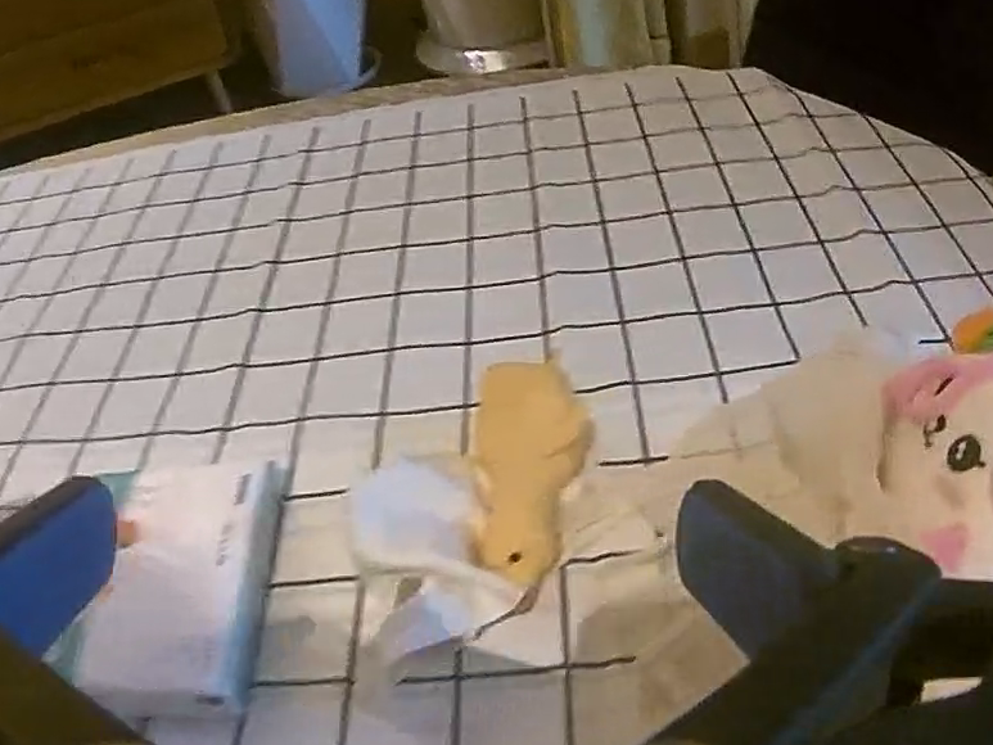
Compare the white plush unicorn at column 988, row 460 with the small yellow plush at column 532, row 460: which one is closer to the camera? the white plush unicorn
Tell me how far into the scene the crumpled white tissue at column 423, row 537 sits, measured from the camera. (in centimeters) 31.1cm
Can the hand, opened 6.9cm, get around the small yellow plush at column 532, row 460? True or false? true
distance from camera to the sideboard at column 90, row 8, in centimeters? 156.9cm
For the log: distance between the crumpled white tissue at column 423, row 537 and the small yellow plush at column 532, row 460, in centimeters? 5.3cm
